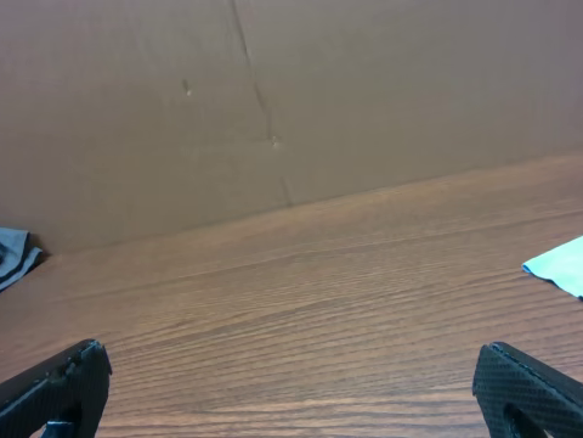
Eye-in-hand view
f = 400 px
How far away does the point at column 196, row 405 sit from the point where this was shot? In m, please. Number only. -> 0.331
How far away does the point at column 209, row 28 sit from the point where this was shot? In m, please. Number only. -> 0.533
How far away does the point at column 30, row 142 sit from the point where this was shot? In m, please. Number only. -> 0.632
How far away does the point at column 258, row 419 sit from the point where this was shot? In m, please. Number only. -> 0.303
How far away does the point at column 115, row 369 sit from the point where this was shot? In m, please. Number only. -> 0.401
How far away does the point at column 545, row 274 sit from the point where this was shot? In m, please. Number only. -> 0.353
